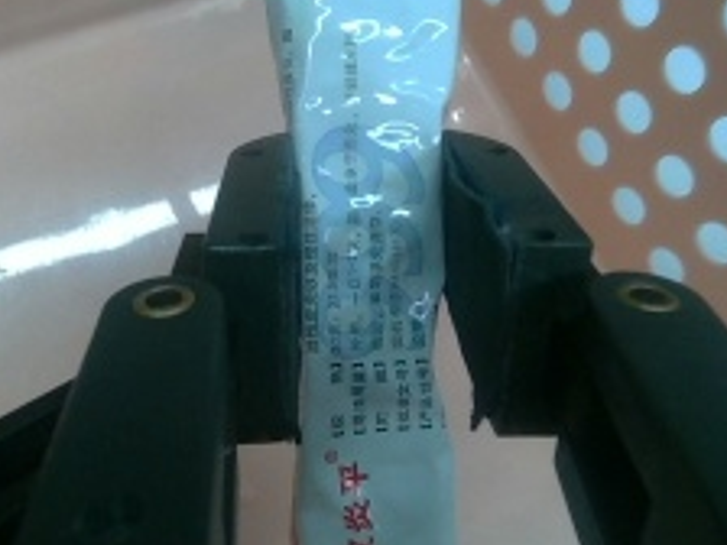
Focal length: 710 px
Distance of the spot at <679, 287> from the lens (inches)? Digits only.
3.2

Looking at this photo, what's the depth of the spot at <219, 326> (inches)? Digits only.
2.9

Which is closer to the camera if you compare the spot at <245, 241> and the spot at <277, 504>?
spot at <245, 241>

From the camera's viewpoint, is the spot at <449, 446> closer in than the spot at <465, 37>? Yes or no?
Yes.

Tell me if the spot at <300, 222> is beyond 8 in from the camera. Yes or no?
No.

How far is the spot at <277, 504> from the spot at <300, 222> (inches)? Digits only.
2.6

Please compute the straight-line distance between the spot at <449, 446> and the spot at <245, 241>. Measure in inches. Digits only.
1.6

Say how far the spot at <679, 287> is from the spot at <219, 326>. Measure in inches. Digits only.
2.1

